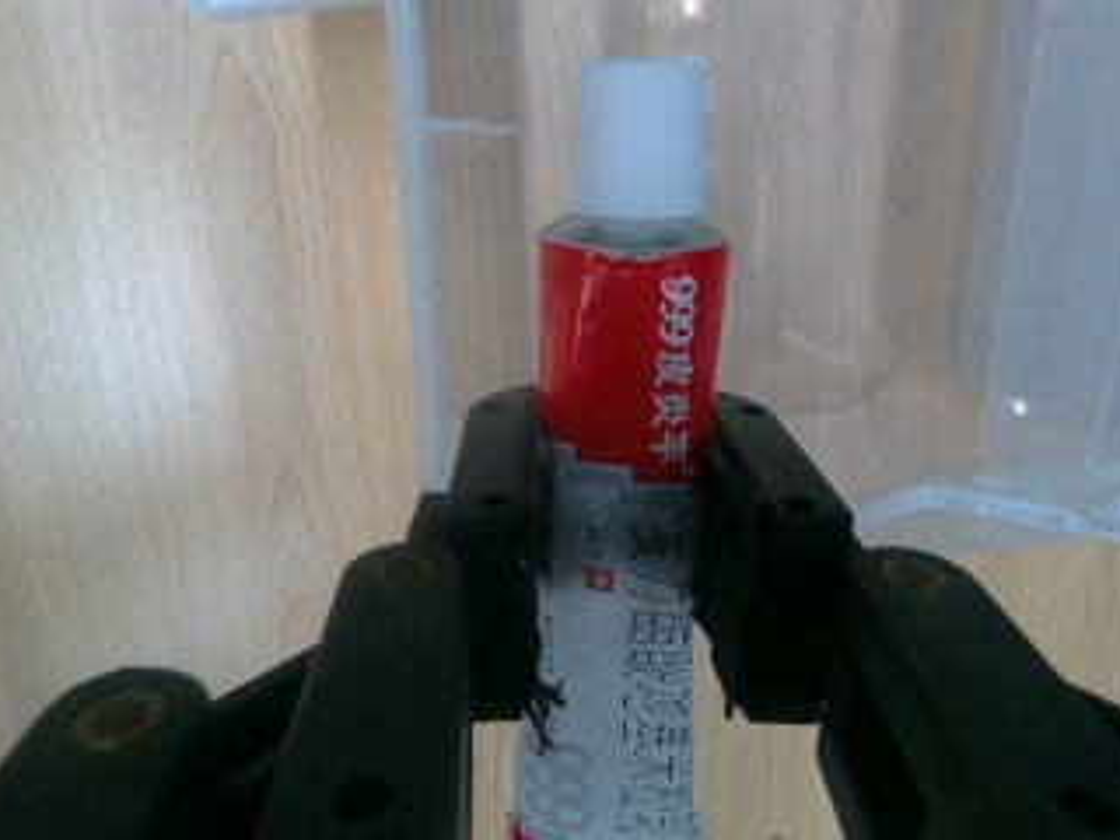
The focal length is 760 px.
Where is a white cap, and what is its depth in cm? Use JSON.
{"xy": [638, 138], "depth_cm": 8.4}
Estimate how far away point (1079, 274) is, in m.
0.287
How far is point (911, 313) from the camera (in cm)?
27.9
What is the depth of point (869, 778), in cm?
6.7
